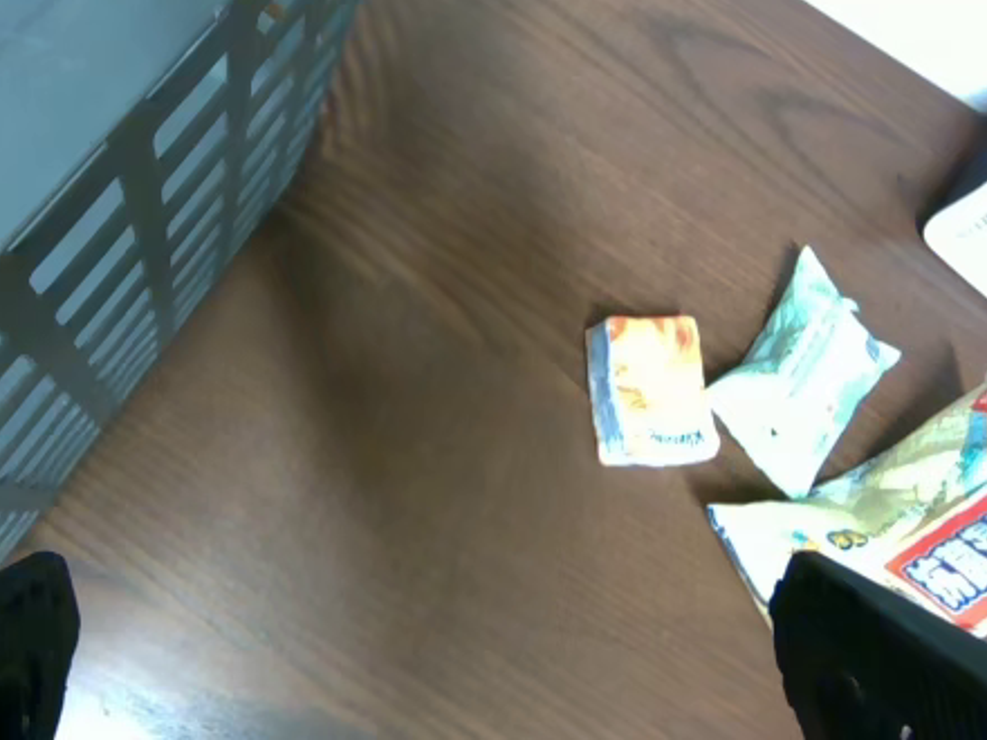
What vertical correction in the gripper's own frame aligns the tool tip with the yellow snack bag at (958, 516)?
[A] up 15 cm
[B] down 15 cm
B
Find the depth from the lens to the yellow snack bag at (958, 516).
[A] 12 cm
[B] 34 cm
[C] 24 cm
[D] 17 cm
B
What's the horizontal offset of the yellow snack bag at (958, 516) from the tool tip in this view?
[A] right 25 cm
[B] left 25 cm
A
